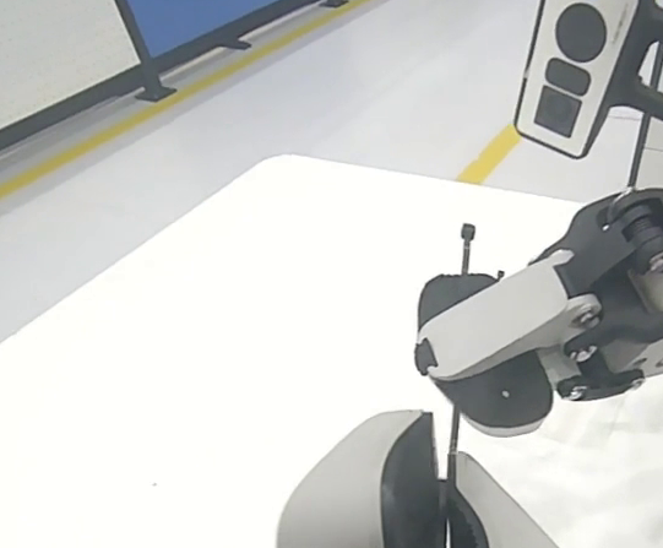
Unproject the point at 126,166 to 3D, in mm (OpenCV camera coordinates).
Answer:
(-636, -306, 2126)

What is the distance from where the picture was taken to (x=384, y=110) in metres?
2.147

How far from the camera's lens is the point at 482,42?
249.1cm

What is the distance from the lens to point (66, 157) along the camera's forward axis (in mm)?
2259

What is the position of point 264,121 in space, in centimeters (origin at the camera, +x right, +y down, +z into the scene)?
(-20.9, -48.3, 222.5)

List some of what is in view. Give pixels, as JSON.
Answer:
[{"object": "thin black zip tie", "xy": [454, 441]}]

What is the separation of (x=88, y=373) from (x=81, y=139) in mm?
2072

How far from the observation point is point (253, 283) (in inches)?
20.18

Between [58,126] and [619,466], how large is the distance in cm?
252.9

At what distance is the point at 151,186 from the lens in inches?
78.36

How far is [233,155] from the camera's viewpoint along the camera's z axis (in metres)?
2.061

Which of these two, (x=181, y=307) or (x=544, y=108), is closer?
(x=544, y=108)

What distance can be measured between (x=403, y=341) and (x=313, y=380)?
0.074 meters

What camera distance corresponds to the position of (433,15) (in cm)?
280.2

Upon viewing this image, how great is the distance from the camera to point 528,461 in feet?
0.996

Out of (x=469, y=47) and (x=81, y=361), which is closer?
(x=81, y=361)

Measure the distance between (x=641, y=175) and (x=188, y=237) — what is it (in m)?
0.766

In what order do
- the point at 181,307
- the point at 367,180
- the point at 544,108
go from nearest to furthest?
1. the point at 544,108
2. the point at 181,307
3. the point at 367,180
